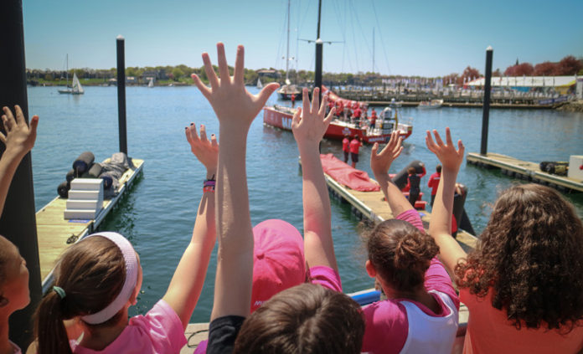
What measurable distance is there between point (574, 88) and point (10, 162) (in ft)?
304

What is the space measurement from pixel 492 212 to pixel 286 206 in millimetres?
10965

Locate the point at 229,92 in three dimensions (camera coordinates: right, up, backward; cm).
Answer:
(-20, 27, -137)

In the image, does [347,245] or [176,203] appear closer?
[347,245]

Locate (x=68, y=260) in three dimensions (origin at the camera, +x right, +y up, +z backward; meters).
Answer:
(-0.73, -0.27, -1.40)

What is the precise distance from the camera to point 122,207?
11867 mm

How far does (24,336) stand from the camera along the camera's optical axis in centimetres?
297

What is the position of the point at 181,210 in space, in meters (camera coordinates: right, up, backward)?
(-3.08, -0.94, -12.02)

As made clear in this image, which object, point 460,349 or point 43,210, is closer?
point 460,349

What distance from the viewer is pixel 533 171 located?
51.8 ft

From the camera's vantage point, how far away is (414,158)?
22.4 metres

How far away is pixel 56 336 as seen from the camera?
1.31m

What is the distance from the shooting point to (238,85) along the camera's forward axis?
4.46 ft

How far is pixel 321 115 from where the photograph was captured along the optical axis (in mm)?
2061

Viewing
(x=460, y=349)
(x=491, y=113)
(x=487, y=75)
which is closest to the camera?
(x=460, y=349)

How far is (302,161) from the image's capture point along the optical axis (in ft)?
6.58

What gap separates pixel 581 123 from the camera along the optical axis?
42781 mm

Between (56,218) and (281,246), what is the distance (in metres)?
8.24

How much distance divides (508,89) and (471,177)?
225 feet

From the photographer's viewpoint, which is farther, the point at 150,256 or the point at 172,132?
the point at 172,132

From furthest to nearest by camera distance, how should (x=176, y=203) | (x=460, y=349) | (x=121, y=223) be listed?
(x=176, y=203) > (x=121, y=223) > (x=460, y=349)

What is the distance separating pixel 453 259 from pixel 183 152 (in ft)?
72.4

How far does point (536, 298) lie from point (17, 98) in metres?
2.90
